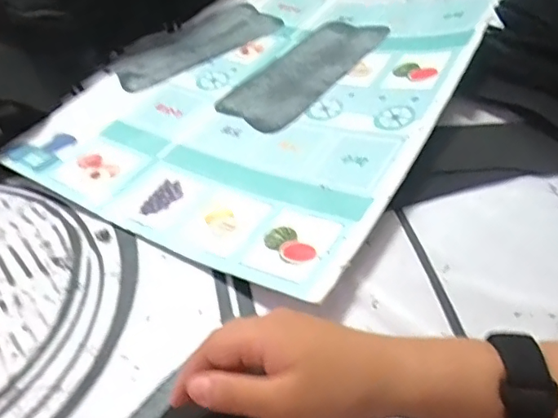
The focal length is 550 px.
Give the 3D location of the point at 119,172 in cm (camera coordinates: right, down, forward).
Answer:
(-15.9, -3.7, 54.5)

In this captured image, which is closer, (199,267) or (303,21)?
(199,267)

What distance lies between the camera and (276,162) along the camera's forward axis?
532 mm

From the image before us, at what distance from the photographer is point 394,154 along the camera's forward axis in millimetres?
501

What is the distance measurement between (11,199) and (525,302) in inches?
18.53

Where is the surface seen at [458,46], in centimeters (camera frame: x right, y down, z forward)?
(19.5, -17.8, 59.6)

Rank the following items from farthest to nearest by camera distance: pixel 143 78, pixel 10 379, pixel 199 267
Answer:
pixel 143 78
pixel 199 267
pixel 10 379

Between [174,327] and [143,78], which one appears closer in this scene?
[174,327]

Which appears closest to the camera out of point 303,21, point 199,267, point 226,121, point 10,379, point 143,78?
point 10,379

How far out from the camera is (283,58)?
0.68 metres

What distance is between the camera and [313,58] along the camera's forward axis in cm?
66.9

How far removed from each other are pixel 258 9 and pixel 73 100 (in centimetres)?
29.3

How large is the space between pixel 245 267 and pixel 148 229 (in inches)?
4.21

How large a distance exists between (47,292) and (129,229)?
8.6cm

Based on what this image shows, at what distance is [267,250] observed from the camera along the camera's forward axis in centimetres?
44.7

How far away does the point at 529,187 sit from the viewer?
1.606ft

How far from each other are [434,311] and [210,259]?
0.602 feet

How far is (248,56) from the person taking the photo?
0.69m

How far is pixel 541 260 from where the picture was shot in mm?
433

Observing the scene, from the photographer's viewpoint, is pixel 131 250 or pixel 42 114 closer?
pixel 131 250

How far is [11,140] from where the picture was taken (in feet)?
1.88

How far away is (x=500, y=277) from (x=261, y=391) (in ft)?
0.77

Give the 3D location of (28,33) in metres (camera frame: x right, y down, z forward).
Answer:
(-0.276, -0.193, 0.604)
